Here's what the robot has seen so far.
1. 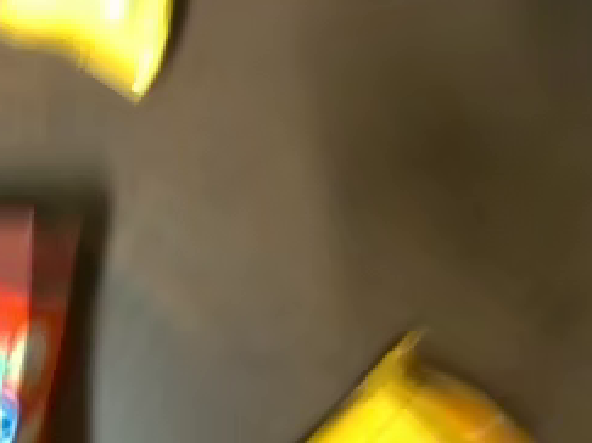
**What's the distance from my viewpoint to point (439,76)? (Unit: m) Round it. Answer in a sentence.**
The depth of point (439,76) is 0.30 m.

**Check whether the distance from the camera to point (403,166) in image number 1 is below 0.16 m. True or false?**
False

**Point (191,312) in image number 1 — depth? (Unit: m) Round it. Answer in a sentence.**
By my estimate, point (191,312) in image number 1 is 0.28 m from the camera.

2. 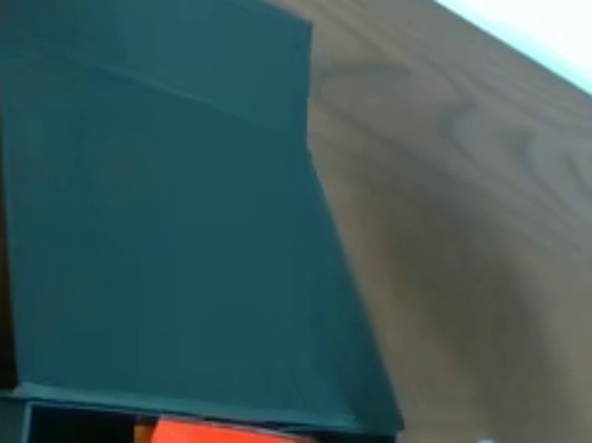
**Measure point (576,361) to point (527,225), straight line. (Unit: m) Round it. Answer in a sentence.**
Point (576,361) and point (527,225) are 0.12 m apart.

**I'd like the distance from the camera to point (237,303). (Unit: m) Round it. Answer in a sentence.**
The picture puts point (237,303) at a depth of 0.36 m.

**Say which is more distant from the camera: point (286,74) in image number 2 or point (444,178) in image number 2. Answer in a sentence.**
Between point (286,74) in image number 2 and point (444,178) in image number 2, the object deeper in the scene is point (444,178) in image number 2.

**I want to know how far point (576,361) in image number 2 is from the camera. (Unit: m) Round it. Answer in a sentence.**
The range from the camera to point (576,361) in image number 2 is 0.67 m.

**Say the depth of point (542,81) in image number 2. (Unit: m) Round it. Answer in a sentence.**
Measured from the camera, point (542,81) in image number 2 is 0.69 m away.

